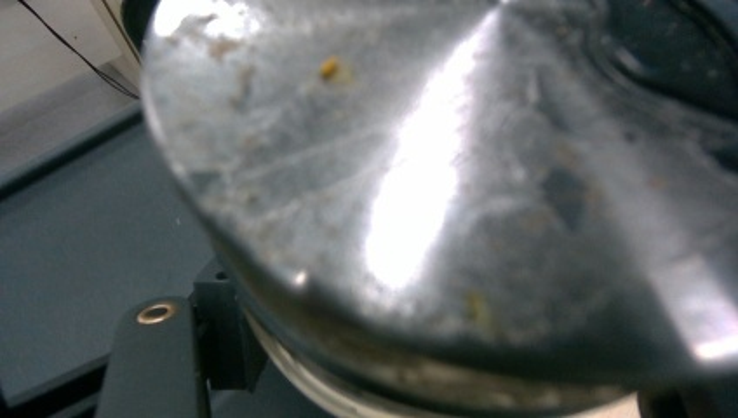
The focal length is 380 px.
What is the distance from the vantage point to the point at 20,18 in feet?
4.709

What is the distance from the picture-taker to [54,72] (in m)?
1.534

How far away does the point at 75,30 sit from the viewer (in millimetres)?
1555

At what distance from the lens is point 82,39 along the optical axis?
5.174 feet

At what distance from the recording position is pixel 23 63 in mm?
1470

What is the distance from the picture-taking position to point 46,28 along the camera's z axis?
1486 mm

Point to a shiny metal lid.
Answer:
[453,190]
